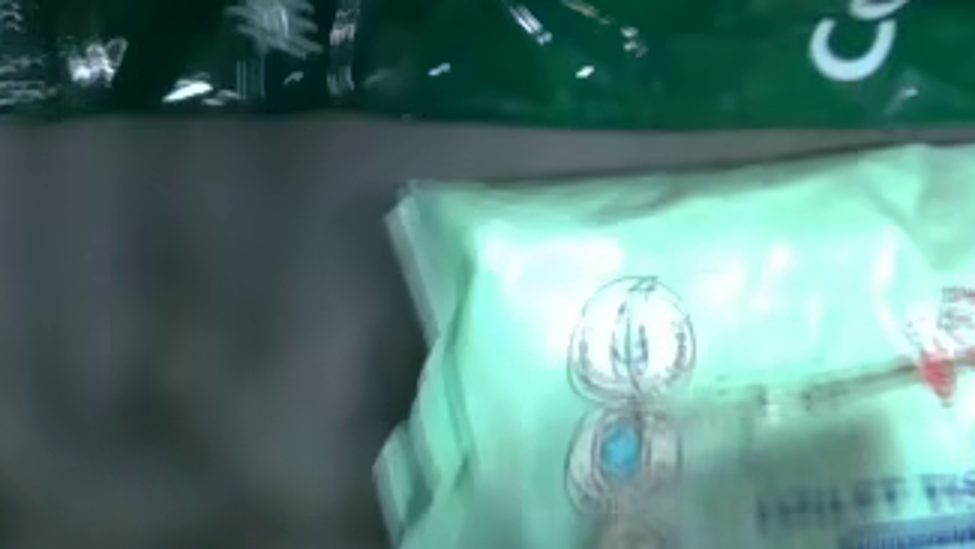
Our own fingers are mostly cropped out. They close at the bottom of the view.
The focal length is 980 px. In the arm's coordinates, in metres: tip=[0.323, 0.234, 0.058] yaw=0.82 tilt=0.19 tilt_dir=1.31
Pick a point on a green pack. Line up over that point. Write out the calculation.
Green pack: at (763, 358)
Spot straight below the gripper: (440, 416)
Error right in the image: about 0.038 m
Error up in the image: about 0.006 m
Image right, in the arm's axes = (cos(yaw), sin(yaw)) = (cos(0.82), sin(0.82)) = (0.682, 0.731)
Image up, in the arm's axes = (-sin(yaw), cos(yaw)) = (-0.731, 0.682)
Move = error right * image right + error up * image up = 0.038 * (0.682, 0.731) + 0.006 * (-0.731, 0.682) = (0.022, 0.032) m
Target = tip + move = (0.323, 0.234) + (0.022, 0.032) = (0.345, 0.266) m
Length of the move = sqrt(0.022^2 + 0.032^2) = 0.039 m
Lined up before the move (within 0.02 m)? 0.039 >= 0.02, so no
